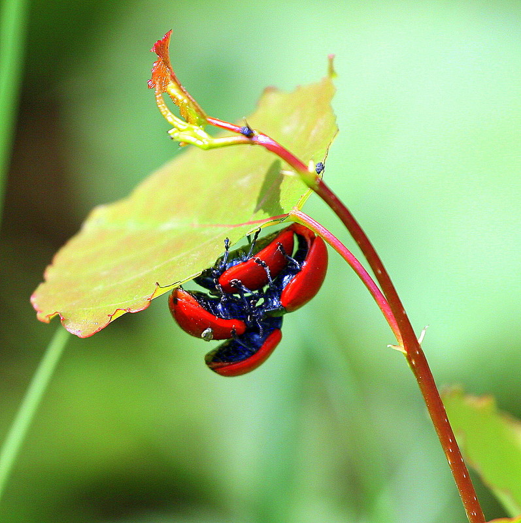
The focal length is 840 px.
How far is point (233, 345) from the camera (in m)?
0.126
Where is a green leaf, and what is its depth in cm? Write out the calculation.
Pixel: (185, 216)
Endpoints: (42, 320), (332, 96)
Size in the image = sqrt((332 - 42)^2 + (320 - 96)^2) = 366 px
Actual size ≈ 4.9 cm
Distance from the camera = focal length * actual size / size in the image = 840 * 4.9 / 366 = 11.2 cm
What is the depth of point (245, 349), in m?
0.126
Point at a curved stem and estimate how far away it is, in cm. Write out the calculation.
Pixel: (353, 266)
Endpoints: (297, 209), (401, 345)
Size in the image = sqrt((401 - 297)^2 + (345 - 209)^2) = 171 px
Actual size ≈ 1.8 cm
Distance from the camera = focal length * actual size / size in the image = 840 * 1.8 / 171 = 8.8 cm
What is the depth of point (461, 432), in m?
0.122
